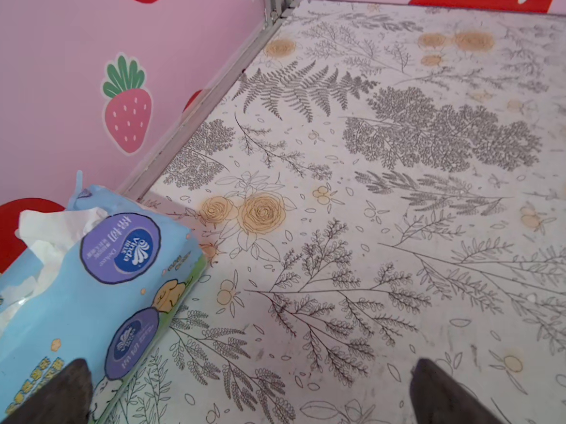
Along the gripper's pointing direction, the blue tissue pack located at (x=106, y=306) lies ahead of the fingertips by 7.3 centimetres.
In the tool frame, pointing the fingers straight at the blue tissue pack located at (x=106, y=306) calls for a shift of 7.9 centimetres to the left and 4.6 centimetres down.
